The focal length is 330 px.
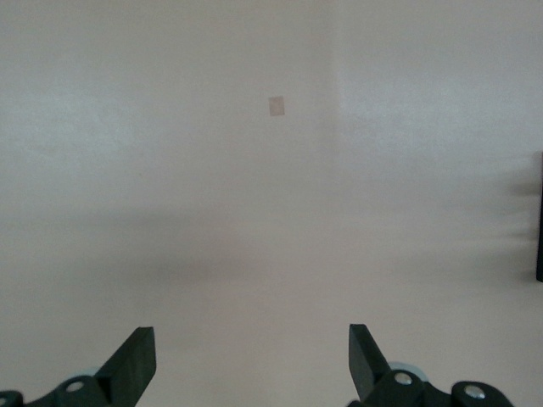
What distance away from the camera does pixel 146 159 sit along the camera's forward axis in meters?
0.541

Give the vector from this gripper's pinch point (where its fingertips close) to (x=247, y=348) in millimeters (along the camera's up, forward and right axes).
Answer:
(-189, 420, -38)

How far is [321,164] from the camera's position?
1.772 feet

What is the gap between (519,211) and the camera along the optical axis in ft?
1.799

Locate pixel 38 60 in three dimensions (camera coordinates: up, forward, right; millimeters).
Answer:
(234, 521, -376)

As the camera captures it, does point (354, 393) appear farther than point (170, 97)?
Yes

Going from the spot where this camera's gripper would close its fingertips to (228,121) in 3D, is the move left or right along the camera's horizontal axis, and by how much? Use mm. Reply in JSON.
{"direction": "left", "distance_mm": 63}

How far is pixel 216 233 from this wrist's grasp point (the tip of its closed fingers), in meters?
0.402

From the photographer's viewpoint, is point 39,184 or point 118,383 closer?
point 118,383

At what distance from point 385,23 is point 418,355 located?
0.565 meters

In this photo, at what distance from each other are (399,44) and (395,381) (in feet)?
1.772

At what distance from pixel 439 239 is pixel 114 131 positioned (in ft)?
1.879

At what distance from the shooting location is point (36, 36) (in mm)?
516

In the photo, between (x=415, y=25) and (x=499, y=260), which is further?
(x=499, y=260)

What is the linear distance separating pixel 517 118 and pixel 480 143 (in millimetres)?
69

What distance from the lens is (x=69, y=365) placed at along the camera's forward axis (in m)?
0.590

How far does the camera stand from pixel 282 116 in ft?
1.740

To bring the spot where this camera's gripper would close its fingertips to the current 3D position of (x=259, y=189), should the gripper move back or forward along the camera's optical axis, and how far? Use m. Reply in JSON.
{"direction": "forward", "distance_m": 0.382}

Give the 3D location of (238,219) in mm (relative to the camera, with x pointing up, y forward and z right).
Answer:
(-20, 553, -59)

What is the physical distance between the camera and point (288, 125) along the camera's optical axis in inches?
20.95

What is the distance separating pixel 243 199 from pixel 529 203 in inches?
18.81

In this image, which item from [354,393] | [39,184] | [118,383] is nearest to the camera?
[118,383]

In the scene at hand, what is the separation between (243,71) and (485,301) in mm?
568

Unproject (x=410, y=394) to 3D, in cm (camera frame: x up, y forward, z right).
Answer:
(-5.5, 9.6, 4.0)

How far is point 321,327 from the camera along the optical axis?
1.895 ft

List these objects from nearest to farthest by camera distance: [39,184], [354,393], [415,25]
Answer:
[415,25] → [39,184] → [354,393]

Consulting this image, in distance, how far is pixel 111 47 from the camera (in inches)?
20.37
